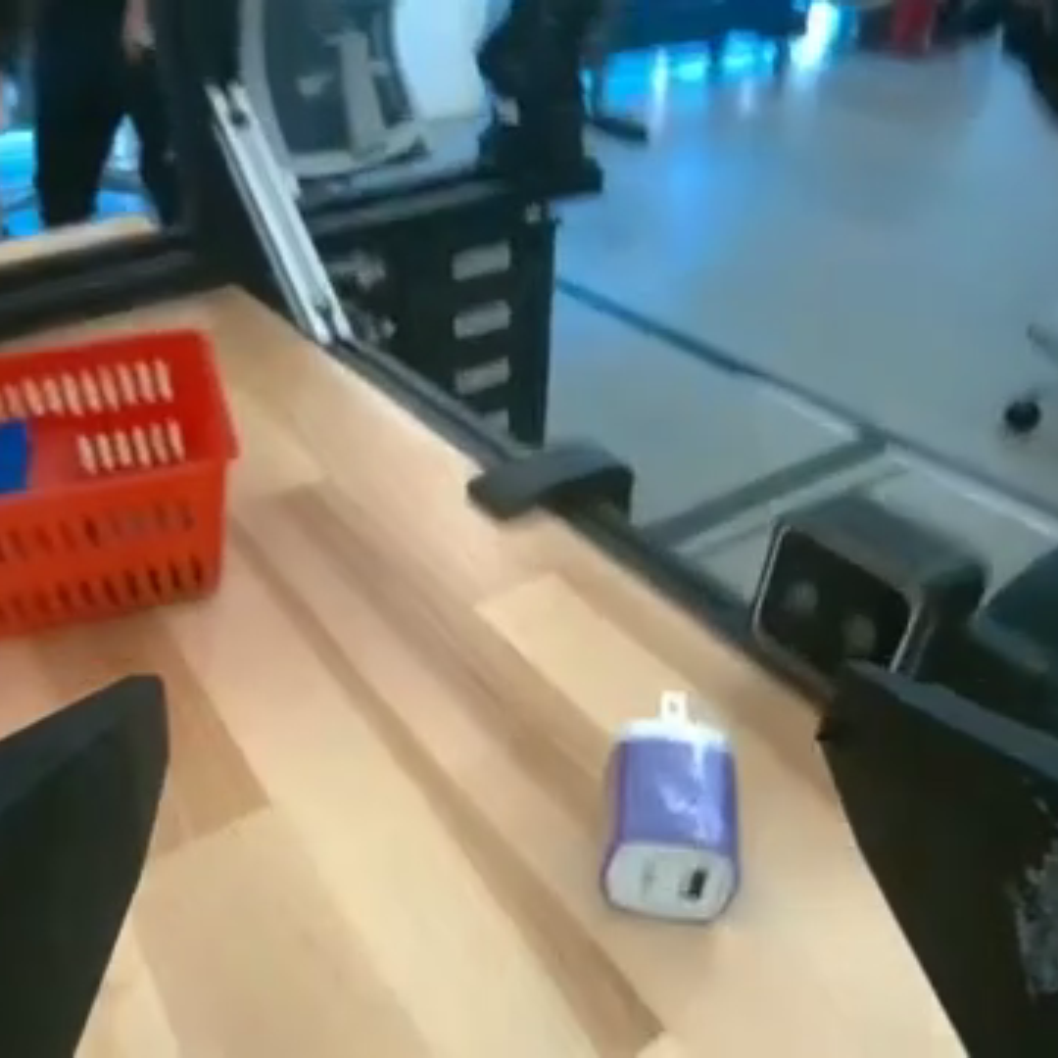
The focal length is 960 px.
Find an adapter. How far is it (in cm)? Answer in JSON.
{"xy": [677, 824], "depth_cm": 20.4}
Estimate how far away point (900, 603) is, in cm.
23.2
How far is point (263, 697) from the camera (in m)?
0.28
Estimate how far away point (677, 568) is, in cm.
32.5
